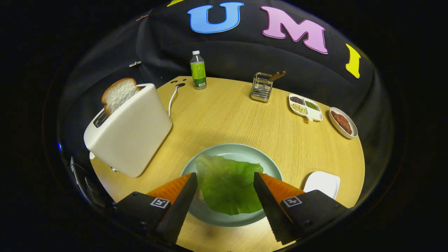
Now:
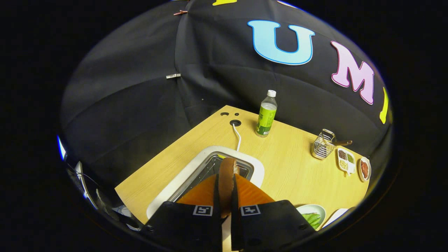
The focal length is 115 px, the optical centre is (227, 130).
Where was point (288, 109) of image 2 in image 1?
[231, 67]
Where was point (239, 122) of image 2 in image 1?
[183, 84]
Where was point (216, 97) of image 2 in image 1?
[171, 72]
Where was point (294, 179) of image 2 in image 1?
[222, 116]
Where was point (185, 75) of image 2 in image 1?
[145, 61]
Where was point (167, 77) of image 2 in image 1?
[130, 65]
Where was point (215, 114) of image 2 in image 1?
[166, 83]
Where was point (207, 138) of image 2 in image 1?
hidden
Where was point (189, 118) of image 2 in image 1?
hidden
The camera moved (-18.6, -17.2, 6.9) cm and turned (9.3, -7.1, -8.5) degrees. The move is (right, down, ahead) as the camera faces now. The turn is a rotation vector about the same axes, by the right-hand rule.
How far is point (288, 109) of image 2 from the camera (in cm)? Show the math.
Match in image 1: (231, 67)
Lens distortion: too large to triangulate
Depth ≈ 53.6 cm
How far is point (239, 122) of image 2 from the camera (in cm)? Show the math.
Match in image 1: (183, 84)
Lens distortion: too large to triangulate
Depth ≈ 56.3 cm
